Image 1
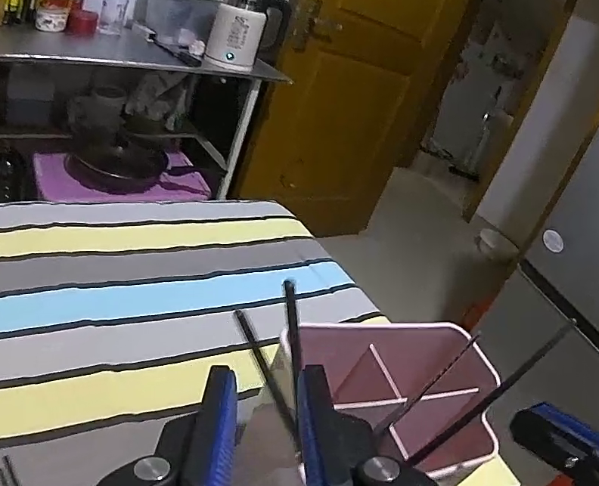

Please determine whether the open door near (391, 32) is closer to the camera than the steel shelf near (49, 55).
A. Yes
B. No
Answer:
B.
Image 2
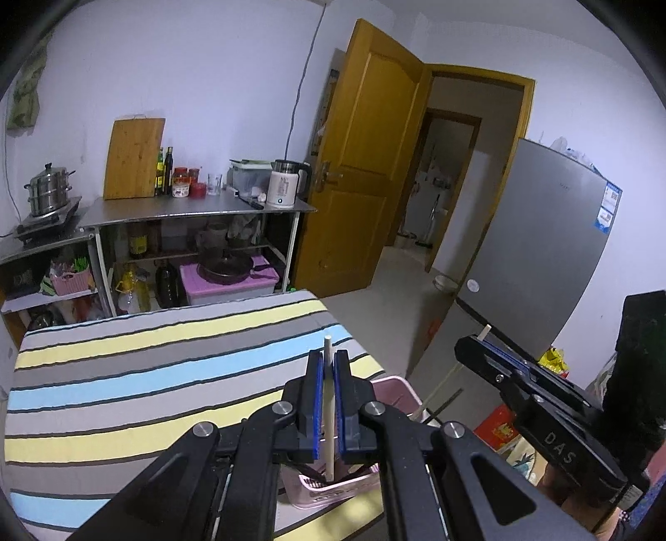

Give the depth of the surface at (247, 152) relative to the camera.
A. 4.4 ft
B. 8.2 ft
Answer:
A.
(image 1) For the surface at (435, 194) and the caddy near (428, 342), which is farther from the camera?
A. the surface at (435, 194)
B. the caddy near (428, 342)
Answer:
A.
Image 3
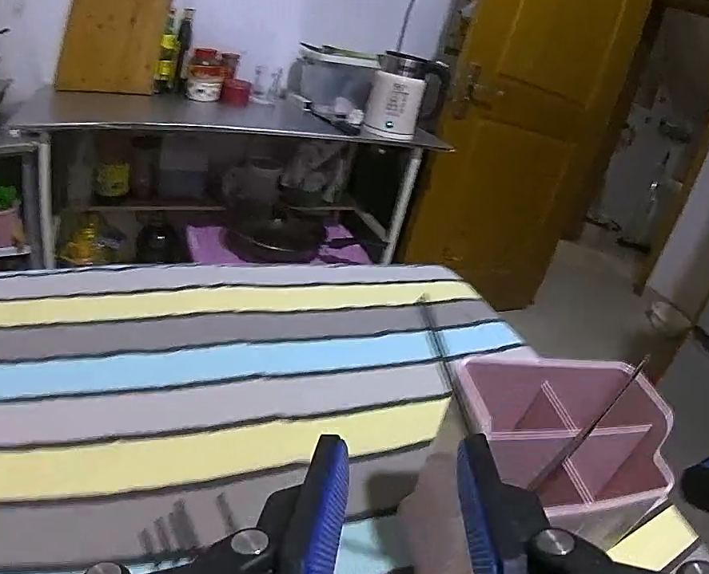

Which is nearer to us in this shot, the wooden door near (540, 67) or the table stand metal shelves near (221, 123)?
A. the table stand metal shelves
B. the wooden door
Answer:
A.
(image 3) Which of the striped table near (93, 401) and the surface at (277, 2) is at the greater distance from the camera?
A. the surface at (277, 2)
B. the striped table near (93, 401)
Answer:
A.
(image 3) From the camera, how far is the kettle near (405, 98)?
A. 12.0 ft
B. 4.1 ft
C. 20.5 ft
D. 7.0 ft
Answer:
B.
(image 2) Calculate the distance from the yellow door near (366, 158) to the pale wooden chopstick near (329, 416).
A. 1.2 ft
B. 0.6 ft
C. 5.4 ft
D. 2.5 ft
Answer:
C.
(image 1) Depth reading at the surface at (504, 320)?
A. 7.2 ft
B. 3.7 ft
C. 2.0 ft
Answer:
B.
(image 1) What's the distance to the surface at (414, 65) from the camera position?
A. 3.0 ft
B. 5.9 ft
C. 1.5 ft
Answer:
B.
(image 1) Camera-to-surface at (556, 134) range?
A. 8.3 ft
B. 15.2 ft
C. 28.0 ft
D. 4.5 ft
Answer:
A.
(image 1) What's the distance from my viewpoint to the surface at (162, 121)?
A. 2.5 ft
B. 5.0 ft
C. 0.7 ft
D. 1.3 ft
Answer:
B.
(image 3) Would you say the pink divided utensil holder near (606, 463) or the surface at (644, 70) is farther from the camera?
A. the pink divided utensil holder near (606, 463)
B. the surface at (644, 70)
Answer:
B.
